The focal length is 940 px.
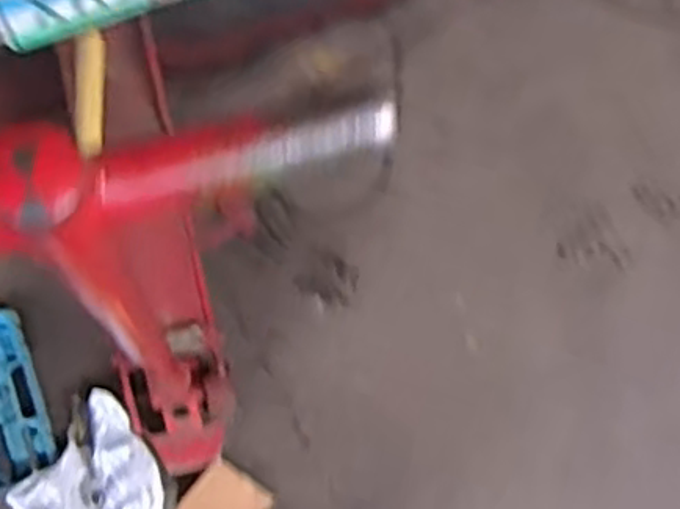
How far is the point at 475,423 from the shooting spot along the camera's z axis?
4.856ft

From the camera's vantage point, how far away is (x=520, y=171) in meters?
1.57

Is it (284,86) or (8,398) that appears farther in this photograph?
(284,86)

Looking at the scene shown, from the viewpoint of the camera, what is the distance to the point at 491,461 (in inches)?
57.56

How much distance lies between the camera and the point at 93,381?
1414 mm

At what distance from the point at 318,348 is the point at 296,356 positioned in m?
0.04

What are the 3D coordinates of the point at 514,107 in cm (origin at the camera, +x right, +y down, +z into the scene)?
(28.1, -23.9, 158.5)

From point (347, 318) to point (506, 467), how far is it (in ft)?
1.10

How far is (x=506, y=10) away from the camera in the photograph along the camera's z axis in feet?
5.47

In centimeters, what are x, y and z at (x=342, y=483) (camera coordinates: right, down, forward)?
(0.3, 35.5, 144.5)

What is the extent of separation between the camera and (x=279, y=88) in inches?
63.42

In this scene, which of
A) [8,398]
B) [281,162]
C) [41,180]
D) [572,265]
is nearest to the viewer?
[41,180]

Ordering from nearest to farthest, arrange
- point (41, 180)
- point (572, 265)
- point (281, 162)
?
point (41, 180) → point (281, 162) → point (572, 265)

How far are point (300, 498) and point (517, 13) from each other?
2.948ft

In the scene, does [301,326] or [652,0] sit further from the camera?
[652,0]

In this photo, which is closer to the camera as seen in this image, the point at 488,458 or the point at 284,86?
the point at 488,458

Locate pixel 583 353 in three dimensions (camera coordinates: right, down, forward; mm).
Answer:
(382, 158, 1532)

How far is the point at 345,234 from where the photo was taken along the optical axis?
5.088ft

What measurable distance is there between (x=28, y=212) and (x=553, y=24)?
149.7 centimetres

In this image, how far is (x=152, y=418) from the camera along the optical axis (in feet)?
4.34

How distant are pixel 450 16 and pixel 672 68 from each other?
0.38m

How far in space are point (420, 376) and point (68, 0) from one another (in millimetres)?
800

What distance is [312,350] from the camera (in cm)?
150.2
